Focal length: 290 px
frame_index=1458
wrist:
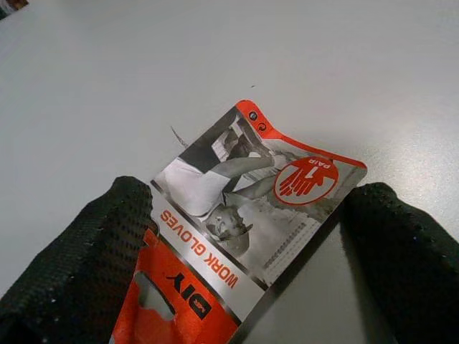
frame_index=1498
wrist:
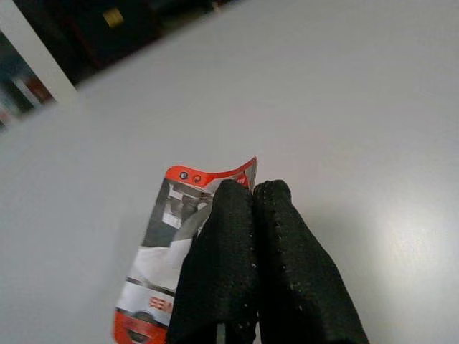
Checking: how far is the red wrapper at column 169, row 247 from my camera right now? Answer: ~13.0 cm
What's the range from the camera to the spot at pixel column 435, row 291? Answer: ~12.3 cm
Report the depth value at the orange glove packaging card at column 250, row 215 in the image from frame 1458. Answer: ~11.1 cm
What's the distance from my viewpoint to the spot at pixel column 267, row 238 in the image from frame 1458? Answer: ~10.3 cm
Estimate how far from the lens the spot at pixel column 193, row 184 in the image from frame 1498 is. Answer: ~14.7 cm
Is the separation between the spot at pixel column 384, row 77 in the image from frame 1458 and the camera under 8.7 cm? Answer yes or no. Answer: no
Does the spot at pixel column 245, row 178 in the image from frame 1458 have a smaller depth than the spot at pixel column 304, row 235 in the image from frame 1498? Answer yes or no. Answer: no
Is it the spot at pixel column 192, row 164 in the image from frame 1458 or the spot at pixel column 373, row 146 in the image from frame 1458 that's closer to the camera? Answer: the spot at pixel column 373, row 146 in the image from frame 1458
